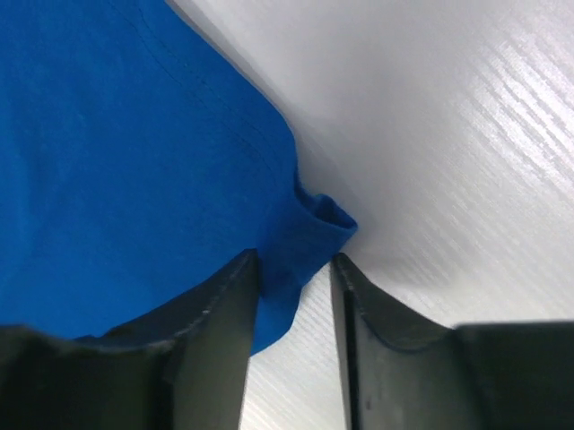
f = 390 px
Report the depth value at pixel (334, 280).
13.7 cm.
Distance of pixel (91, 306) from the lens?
21.0 cm.
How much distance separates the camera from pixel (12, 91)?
17.6 cm.
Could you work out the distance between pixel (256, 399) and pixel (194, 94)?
14.7 cm.
